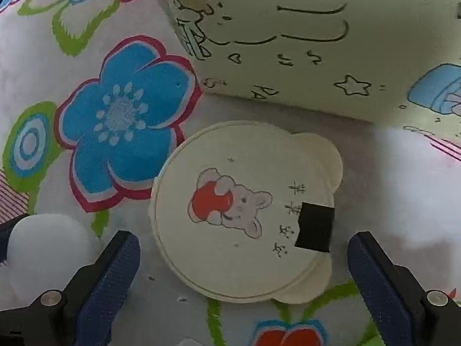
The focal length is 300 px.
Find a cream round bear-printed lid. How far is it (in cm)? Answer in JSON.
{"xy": [230, 194], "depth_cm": 12.1}
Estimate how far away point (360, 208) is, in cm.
12.0
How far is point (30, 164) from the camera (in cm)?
14.5
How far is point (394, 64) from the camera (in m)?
0.078
